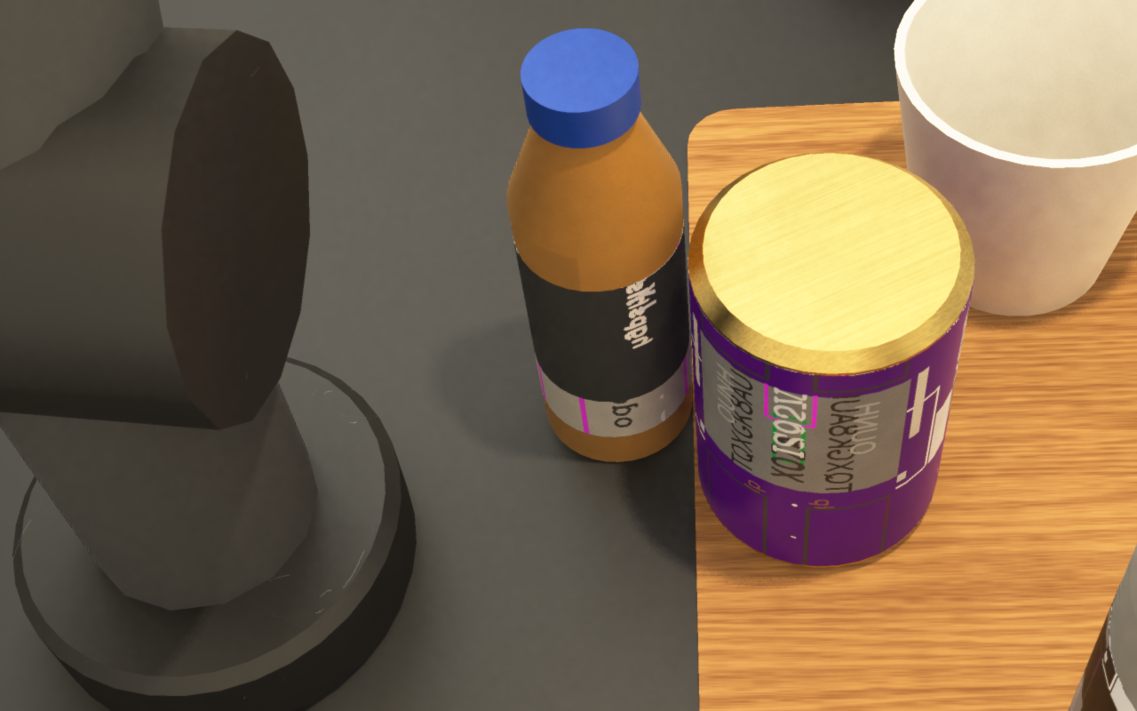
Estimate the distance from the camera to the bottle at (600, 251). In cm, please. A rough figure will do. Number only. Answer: 42
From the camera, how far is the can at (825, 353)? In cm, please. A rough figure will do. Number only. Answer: 39
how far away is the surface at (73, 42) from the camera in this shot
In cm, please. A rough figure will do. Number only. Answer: 32
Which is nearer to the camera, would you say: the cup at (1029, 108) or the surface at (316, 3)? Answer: cup at (1029, 108)
